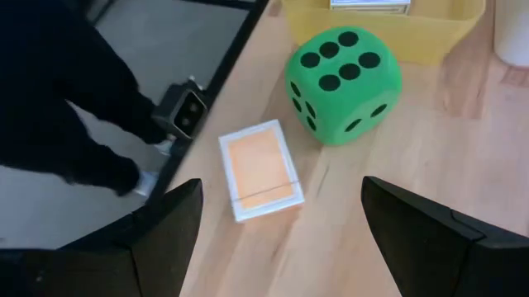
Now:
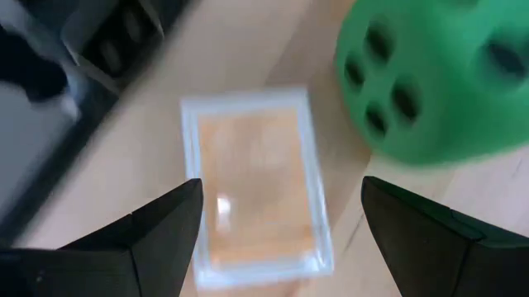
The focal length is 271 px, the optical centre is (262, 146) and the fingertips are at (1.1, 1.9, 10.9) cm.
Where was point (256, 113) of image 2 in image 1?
[254, 135]
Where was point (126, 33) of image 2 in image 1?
[190, 111]
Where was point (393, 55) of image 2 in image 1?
[300, 94]
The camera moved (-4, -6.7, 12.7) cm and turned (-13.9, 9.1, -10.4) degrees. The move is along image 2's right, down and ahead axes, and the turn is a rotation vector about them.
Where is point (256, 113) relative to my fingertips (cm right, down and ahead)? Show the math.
Same point in image 1: (254, 135)
Lens distortion: small
With the camera's turn undone = (254, 135) rotated by (13.9, -9.1, 10.4) degrees = (218, 61)
Shift in y = 61 - 113 = -52 px
Pixels from centre = 61 - 146 = -85 px
Depth = (focal length * move down - pixels from centre * move ahead) / shift = (271 * (-6.7) - (-85) * 12.7) / (-52) = (-1815.7 - (-1079.5)) / (-52) = -736.2 / (-52) = 14.2 cm
Right of the camera = (x - centre x) * depth / focal length = (256 - 262) * 14.2 / 271 = -0.3 cm
Down from the camera = (y - centre y) * depth / focal length = (113 - 146) * 14.2 / 271 = -1.7 cm
Offset = (right, down, depth) - fingertips = (-0.3, -1.7, 14.2) - (1.1, 1.9, 10.9) = (-1.4, -3.6, 3.3) cm
If I closed now, would that point be between the fingertips? no
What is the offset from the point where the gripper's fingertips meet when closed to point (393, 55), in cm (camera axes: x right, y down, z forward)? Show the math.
Same point in image 1: (300, 94)
Lens distortion: small
With the camera's turn undone = (300, 94) rotated by (13.9, -9.1, 10.4) degrees = (274, 27)
Shift in x = 274 - 393 = -119 px
Pixels from centre = 274 - 262 = 12 px
Depth = (focal length * move right - pixels from centre * move ahead) / shift = (271 * (-4) - 12 * 12.7) / (-119) = (-1084 - 152.4) / (-119) = -1236.4 / (-119) = 10.4 cm
Right of the camera = (x - centre x) * depth / focal length = (393 - 262) * 10.4 / 271 = 5.0 cm
Down from the camera = (y - centre y) * depth / focal length = (55 - 146) * 10.4 / 271 = -3.5 cm
Offset = (right, down, depth) - fingertips = (5.0, -3.5, 10.4) - (1.1, 1.9, 10.9) = (3.9, -5.4, -0.5) cm
If I closed now, would that point be between the fingertips? no
